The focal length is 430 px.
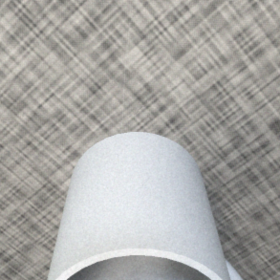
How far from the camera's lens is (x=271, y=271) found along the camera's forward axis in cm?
27.9

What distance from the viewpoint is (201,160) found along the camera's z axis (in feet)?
0.793

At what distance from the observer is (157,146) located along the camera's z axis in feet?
0.726

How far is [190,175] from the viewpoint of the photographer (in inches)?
8.40

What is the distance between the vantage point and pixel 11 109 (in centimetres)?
22.6

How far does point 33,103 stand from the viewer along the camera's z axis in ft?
0.737

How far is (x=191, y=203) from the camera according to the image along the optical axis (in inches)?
7.36

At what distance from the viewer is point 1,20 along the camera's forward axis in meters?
0.205

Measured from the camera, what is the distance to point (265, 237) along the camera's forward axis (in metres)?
0.267
